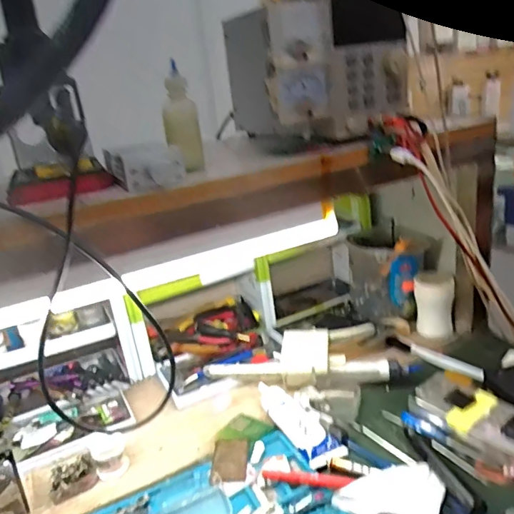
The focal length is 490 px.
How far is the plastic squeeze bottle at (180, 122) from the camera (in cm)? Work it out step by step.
Endpoints: (171, 57), (188, 172)
Actual size: about 11.6 cm
Apparent size = sqrt((188 - 171)^2 + (172 - 57)^2) = 116 px
Depth = focal length * actual size / apparent size = 490 * 11.6 / 116 = 49.0 cm
